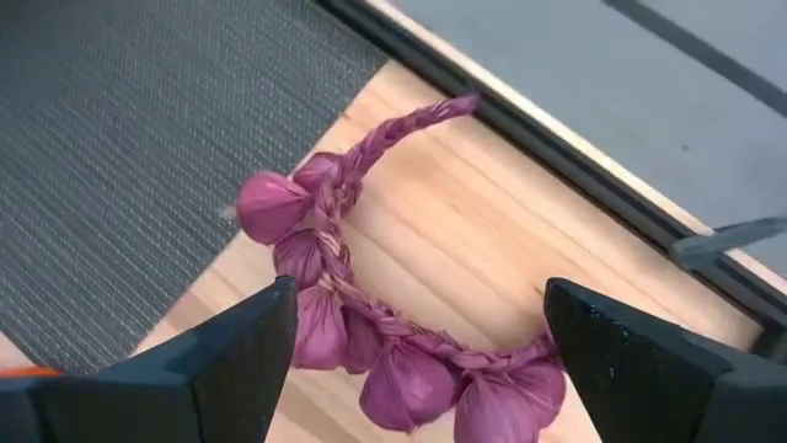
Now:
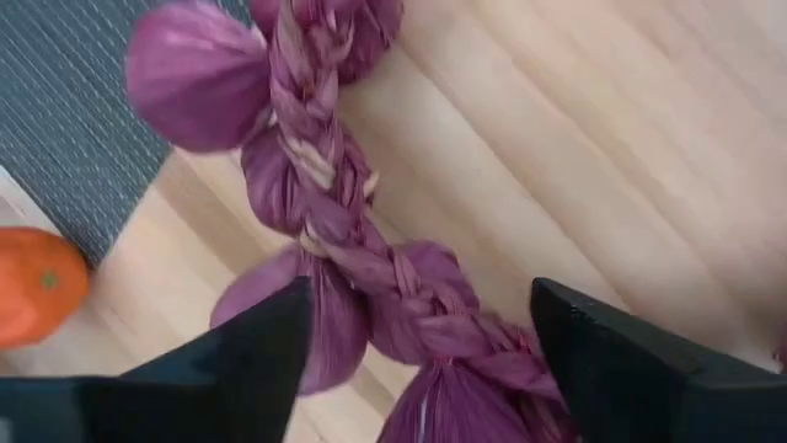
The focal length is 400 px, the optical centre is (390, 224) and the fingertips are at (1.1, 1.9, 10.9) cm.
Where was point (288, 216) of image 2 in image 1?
[305, 278]
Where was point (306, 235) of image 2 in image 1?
[322, 280]
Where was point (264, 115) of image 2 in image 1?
[296, 226]
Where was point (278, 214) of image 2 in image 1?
[300, 276]
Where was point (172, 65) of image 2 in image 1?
[268, 195]
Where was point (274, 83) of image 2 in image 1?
[316, 207]
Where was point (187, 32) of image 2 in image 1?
[276, 183]
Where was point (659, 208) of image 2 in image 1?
[483, 280]
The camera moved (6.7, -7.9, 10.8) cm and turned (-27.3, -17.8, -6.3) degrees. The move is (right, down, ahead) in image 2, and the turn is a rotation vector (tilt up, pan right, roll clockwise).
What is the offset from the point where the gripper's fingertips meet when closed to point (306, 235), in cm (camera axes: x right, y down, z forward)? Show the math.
Match in image 1: (322, 280)
Lens distortion: small
Corrected for the turn = (322, 280) rotated by (27.3, 17.8, 6.3) degrees = (454, 81)
Shift in y = 81 - 235 = -154 px
Pixels from centre = 81 - 224 = -143 px
Depth = (focal length · move down - pixels from centre · move ahead) / shift = (400 · (-7.9) - (-143) · 10.8) / (-154) = (-3160 - (-1544.4)) / (-154) = -1615.6 / (-154) = 10.5 cm
Right of the camera = (x - centre x) · depth / focal length = (306 - 390) · 10.5 / 400 = -2.2 cm
Down from the camera = (y - centre y) · depth / focal length = (235 - 224) · 10.5 / 400 = 0.3 cm
Offset = (right, down, depth) - fingertips = (-2.2, 0.3, 10.5) - (1.1, 1.9, 10.9) = (-3.3, -1.6, -0.4) cm
Between the fingers? maybe
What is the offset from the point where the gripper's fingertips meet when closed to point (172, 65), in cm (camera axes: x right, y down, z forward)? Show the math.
Match in image 1: (268, 195)
Lens distortion: small
Corrected for the turn = (268, 195) rotated by (27.3, 17.8, 6.3) degrees = (405, -24)
Shift in x = 405 - 172 = 233 px
Pixels from centre = 405 - 390 = 15 px
Depth = (focal length · move right - pixels from centre · move ahead) / shift = (400 · 6.7 - 15 · 10.8) / 233 = (2680 - 162) / 233 = 2518 / 233 = 10.8 cm
Right of the camera = (x - centre x) · depth / focal length = (172 - 390) · 10.8 / 400 = -5.9 cm
Down from the camera = (y - centre y) · depth / focal length = (65 - 224) · 10.8 / 400 = -4.3 cm
Offset = (right, down, depth) - fingertips = (-5.9, -4.3, 10.8) - (1.1, 1.9, 10.9) = (-7.0, -6.2, -0.1) cm
Between the fingers? no
